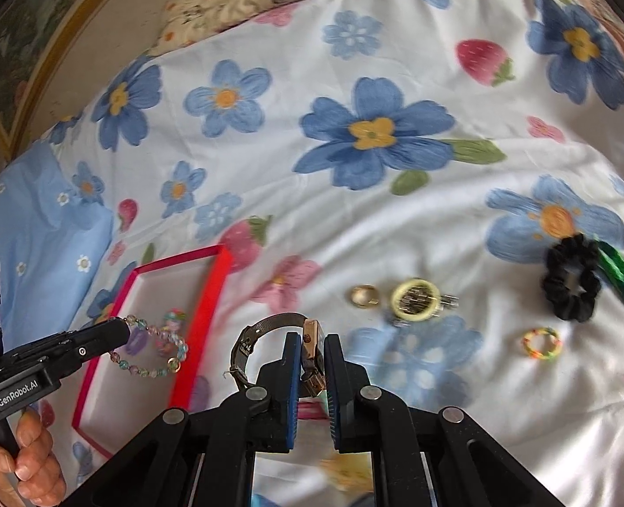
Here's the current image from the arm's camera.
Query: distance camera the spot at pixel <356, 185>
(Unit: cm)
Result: Around 36.1 centimeters.
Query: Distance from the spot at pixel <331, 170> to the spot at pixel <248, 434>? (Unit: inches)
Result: Around 15.6 inches.
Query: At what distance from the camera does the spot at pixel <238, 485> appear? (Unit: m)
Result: Around 0.041 meters.
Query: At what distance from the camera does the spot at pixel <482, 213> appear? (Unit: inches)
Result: Around 9.5 inches.
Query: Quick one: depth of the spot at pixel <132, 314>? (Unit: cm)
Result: Around 35.3 centimeters.
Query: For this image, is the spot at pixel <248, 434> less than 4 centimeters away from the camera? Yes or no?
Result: No.
